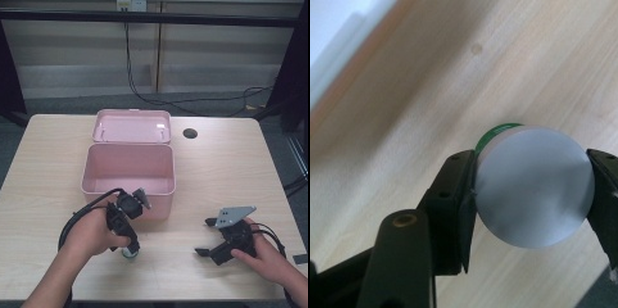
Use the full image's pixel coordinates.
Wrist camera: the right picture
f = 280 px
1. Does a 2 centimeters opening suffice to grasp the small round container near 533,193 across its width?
No
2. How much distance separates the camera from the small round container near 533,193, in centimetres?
9 centimeters
